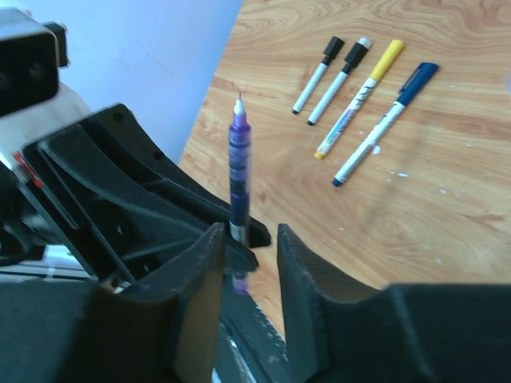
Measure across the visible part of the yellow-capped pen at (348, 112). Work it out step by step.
Real span: about 14.0 cm
Edge pixels: (318, 157), (399, 41)
Span in the image = sqrt((399 - 318)^2 + (157 - 41)^2) = 141 px
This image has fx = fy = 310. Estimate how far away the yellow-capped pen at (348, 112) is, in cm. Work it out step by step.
Distance = focal length * real span / span in the image = 310 * 14.0 / 141 = 30.8 cm
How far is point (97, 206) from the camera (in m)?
0.167
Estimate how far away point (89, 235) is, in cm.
18.1
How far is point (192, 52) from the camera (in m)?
0.695
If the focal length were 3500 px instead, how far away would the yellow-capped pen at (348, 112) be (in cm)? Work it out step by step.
Distance = focal length * real span / span in the image = 3500 * 14.0 / 141 = 347.5 cm
